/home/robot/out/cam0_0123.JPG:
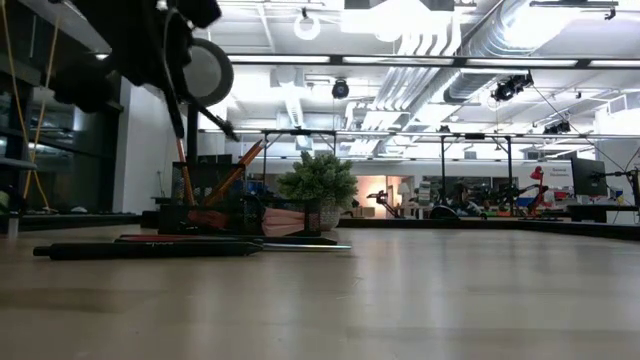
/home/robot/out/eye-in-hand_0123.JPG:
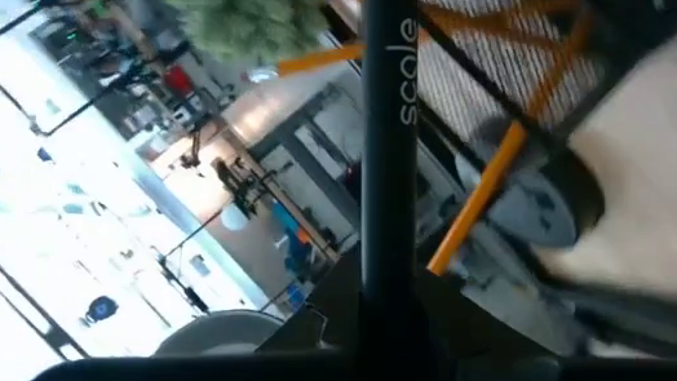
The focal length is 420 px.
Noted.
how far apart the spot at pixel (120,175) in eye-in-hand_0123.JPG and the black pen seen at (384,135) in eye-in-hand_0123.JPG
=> 389 cm.
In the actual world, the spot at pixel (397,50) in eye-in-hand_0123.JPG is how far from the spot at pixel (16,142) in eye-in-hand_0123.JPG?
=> 422 cm.
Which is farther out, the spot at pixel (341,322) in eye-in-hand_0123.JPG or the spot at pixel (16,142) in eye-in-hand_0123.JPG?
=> The spot at pixel (16,142) in eye-in-hand_0123.JPG.
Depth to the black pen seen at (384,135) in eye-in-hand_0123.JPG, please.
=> 7 cm.
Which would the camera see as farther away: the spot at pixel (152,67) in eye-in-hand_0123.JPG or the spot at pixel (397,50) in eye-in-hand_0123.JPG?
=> The spot at pixel (152,67) in eye-in-hand_0123.JPG.
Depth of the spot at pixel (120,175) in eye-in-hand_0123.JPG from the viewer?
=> 352 cm.
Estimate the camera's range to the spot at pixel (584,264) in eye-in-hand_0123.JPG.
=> 37 cm.
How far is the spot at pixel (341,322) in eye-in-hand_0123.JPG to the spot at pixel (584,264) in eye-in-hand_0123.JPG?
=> 38 cm.
